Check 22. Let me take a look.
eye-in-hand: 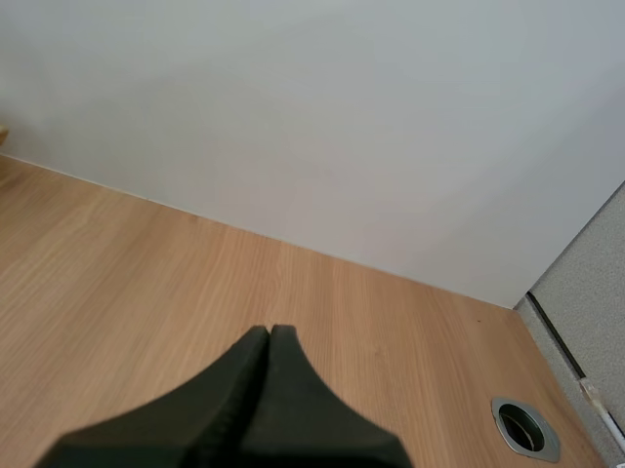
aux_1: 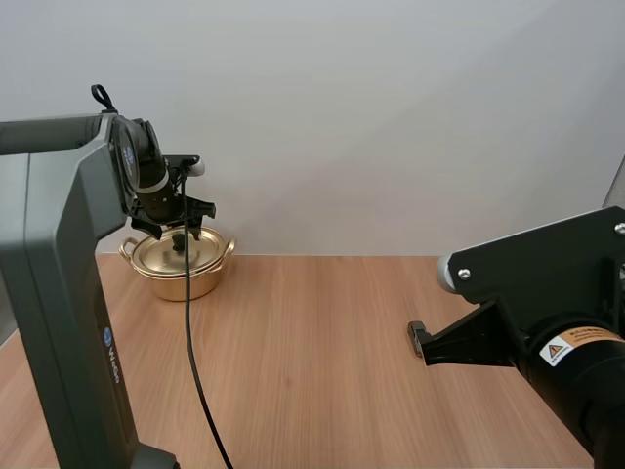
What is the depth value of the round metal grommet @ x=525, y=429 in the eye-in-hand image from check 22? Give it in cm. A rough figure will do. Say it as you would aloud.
forty-four centimetres
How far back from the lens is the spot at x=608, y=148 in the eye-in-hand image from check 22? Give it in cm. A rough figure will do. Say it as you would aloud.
forty-seven centimetres
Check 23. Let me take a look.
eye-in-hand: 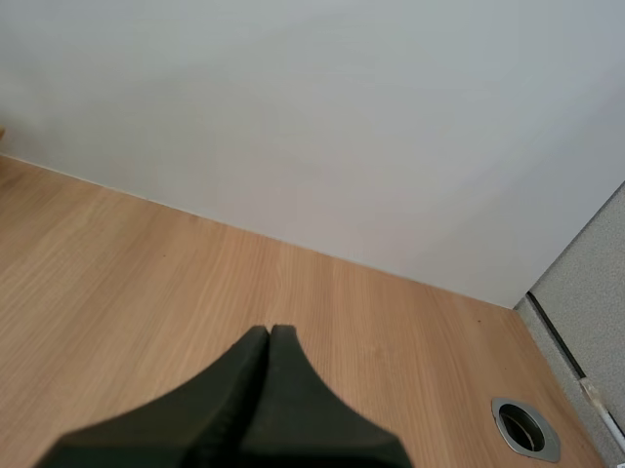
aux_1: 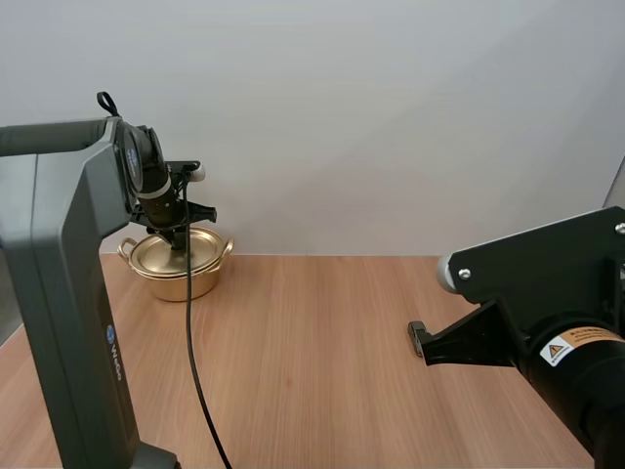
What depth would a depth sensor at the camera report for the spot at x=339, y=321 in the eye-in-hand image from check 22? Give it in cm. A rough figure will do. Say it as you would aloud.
forty-eight centimetres
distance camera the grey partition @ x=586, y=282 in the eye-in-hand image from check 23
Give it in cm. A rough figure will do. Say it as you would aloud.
fifty-two centimetres
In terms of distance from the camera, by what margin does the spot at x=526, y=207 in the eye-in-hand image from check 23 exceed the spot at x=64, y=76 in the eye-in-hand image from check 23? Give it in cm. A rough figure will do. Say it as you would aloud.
seven centimetres
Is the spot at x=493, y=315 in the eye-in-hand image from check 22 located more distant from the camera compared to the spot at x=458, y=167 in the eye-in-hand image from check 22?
yes
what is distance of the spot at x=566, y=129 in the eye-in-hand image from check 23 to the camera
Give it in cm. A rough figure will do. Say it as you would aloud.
forty-six centimetres
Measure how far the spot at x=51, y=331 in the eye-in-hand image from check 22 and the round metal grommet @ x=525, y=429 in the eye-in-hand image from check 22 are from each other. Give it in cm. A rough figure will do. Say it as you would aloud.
fifty-two centimetres
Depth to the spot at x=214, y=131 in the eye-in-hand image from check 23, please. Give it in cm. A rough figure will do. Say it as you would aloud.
forty-eight centimetres
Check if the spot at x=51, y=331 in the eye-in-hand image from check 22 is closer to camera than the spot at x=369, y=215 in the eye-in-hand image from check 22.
yes
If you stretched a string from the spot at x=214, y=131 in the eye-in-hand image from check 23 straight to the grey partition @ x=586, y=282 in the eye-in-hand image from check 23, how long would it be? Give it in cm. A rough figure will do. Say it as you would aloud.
fifty-five centimetres
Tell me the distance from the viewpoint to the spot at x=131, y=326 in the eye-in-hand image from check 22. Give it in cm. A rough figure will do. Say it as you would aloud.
thirty-seven centimetres
